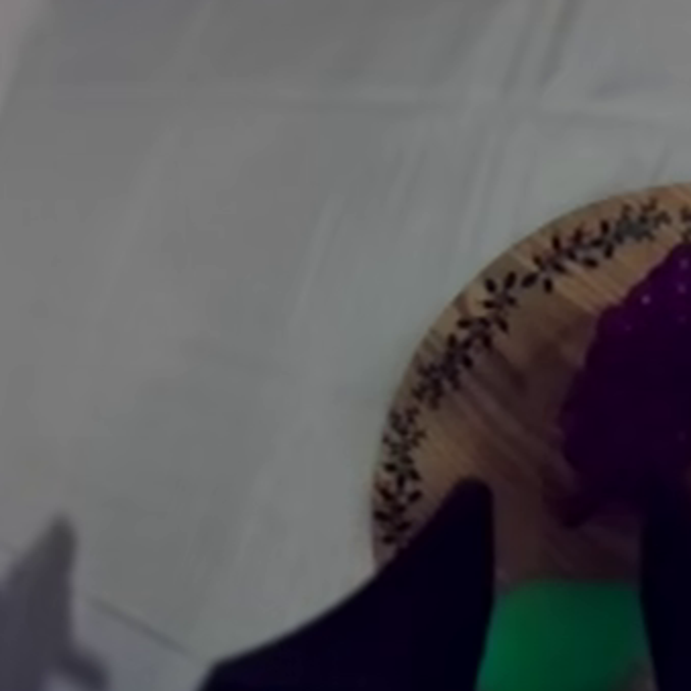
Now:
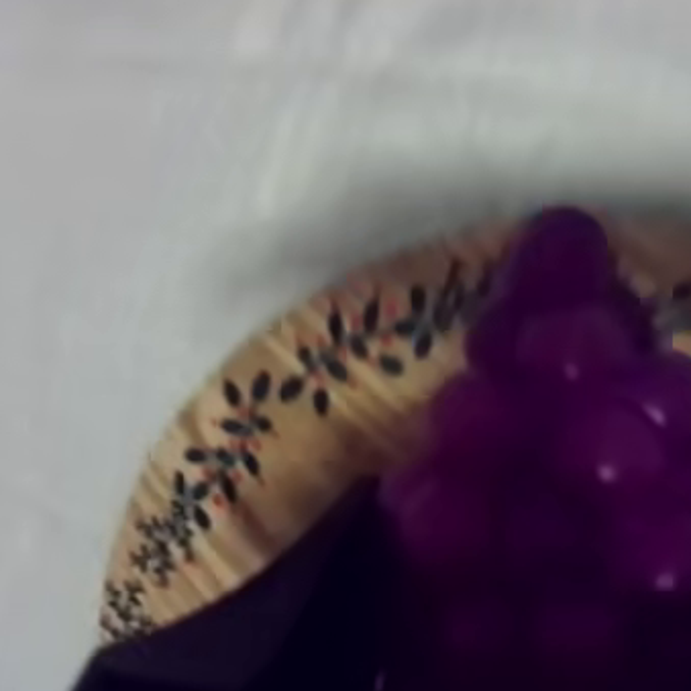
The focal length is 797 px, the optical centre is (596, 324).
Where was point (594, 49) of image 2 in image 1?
out of view
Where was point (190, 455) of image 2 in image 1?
[461, 323]
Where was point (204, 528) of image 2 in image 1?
[468, 367]
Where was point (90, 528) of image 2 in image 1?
[374, 388]
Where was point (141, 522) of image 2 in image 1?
[421, 368]
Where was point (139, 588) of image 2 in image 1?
[417, 410]
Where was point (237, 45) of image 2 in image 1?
[477, 95]
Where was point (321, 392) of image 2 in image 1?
[547, 280]
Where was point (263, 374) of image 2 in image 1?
[511, 273]
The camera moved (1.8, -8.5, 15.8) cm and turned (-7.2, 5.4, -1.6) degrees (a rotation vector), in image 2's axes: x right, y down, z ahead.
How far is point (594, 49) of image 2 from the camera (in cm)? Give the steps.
In image 1: out of view, so can't triangulate
Depth ≈ 21.1 cm
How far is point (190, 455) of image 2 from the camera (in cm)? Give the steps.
In image 1: (461, 323)
Lens distortion: too large to triangulate
Depth ≈ 20.2 cm
